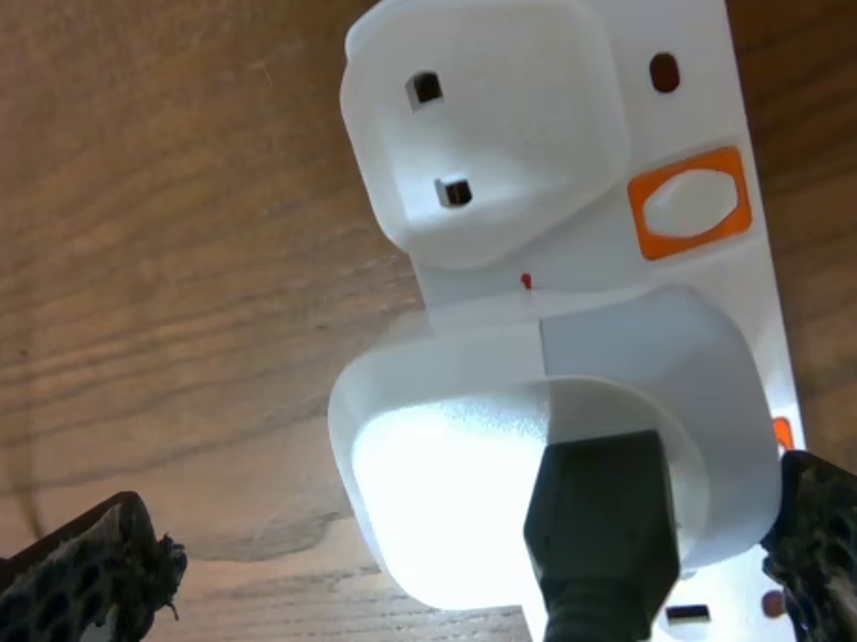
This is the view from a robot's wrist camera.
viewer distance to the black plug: 68 millimeters
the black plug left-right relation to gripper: right
